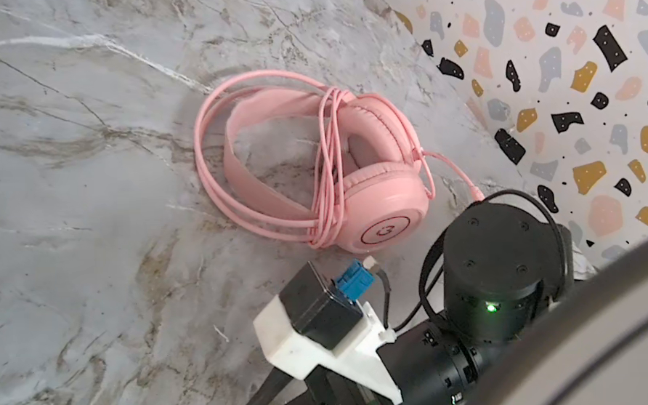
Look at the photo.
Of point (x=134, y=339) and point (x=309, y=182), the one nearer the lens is point (x=134, y=339).
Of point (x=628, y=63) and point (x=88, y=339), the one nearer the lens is point (x=88, y=339).
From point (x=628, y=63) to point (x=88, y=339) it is 67.3 cm.
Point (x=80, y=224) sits 41.7 cm from the camera.
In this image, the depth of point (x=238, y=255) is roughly 45.7 cm.
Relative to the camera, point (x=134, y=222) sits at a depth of 43.5 cm.
